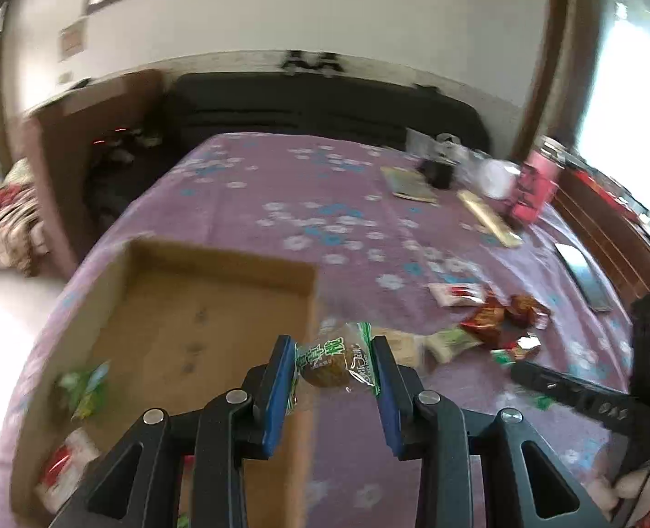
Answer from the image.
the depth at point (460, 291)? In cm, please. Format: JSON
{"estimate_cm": 28.6}
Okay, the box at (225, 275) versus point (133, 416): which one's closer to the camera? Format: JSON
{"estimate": "point (133, 416)"}
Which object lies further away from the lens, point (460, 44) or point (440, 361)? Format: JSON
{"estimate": "point (460, 44)"}
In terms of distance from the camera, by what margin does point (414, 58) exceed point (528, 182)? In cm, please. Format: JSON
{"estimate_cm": 84.4}
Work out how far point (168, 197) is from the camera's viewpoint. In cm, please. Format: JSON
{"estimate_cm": 36.4}
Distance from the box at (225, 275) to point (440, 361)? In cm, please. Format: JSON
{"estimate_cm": 21.7}
